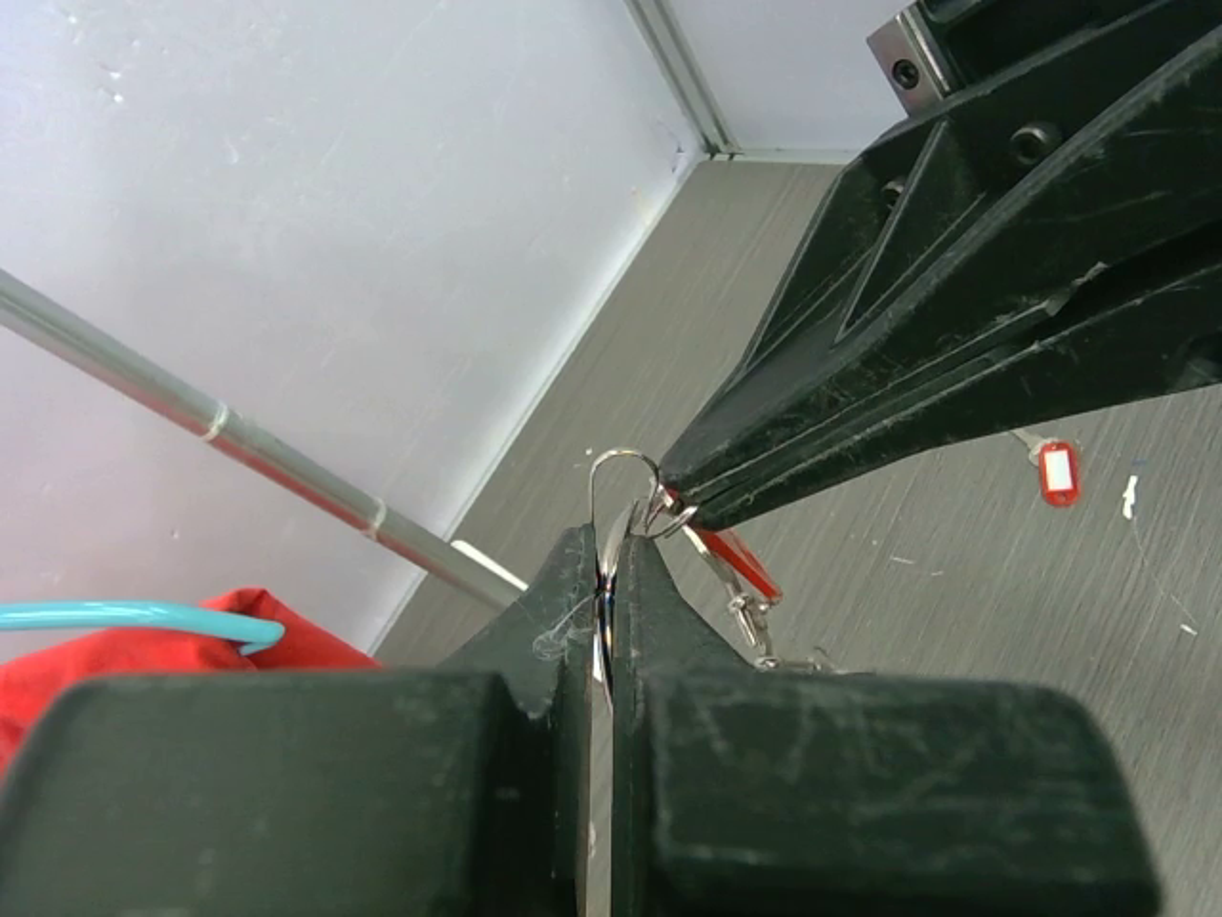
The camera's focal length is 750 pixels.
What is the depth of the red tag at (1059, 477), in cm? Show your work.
Real size ≈ 4.8 cm
Opposite edges: (1055, 441), (1063, 508)
Apparent size = √((1063 - 1055)² + (508 - 441)²) = 67 px
Distance from the camera = focal length · real size / apparent size = 750 · 4.8 / 67 = 53.7 cm
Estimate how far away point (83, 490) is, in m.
0.57
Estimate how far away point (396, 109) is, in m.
0.66
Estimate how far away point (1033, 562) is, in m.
0.50
